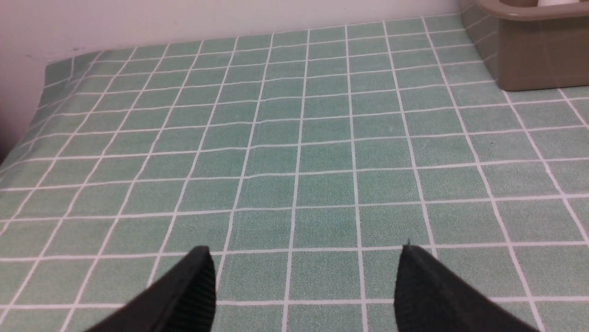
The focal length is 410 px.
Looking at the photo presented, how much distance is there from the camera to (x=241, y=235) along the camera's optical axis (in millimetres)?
296

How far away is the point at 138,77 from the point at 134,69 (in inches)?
0.89

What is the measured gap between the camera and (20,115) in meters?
0.62

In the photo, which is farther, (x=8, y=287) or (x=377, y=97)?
(x=377, y=97)

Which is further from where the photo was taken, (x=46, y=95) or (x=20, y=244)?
(x=46, y=95)

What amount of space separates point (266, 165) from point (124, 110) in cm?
18.8

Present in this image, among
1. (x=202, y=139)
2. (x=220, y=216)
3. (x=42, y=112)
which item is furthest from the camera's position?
(x=42, y=112)

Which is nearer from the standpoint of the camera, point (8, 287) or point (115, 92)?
point (8, 287)

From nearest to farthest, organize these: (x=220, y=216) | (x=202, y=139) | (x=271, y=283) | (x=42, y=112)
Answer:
(x=271, y=283) < (x=220, y=216) < (x=202, y=139) < (x=42, y=112)

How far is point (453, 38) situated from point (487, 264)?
1.032 feet

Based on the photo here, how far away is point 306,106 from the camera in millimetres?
410

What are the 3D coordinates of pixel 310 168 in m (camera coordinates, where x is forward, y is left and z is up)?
(0.341, -0.012, 0.002)

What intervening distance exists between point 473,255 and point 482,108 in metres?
0.17

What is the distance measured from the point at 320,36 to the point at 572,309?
0.40 meters

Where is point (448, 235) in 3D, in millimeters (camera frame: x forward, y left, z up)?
(277, -101, -43)

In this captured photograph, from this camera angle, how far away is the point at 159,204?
0.33 meters

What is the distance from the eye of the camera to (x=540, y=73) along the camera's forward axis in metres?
0.37

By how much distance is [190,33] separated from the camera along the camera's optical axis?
55.2 centimetres

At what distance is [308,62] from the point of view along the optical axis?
474mm

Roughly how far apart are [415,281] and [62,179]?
0.35m

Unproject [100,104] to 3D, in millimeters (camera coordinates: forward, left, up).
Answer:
(451, 212, 71)

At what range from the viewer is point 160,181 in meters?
0.35

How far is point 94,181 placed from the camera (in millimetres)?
358
